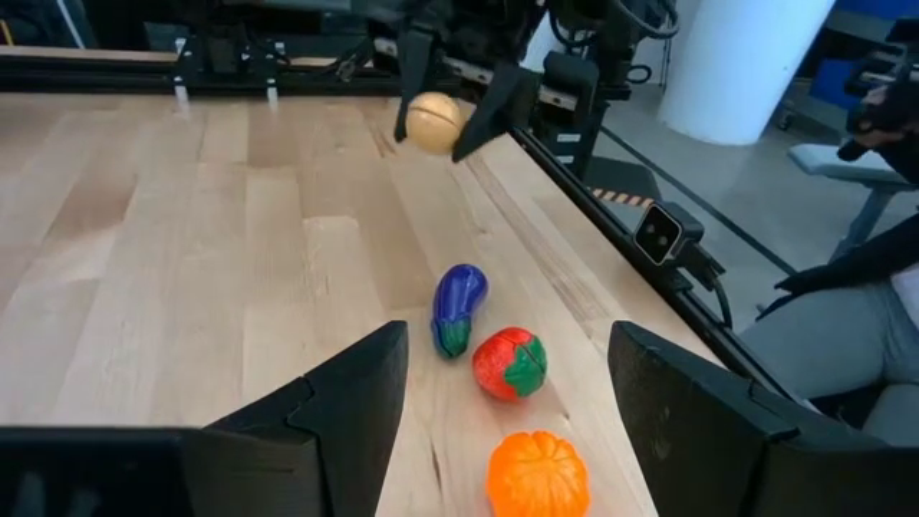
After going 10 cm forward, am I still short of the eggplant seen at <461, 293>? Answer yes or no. Yes.
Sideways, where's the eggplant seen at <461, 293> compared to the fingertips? Left 12 mm.
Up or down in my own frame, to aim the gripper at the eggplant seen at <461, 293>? Down.
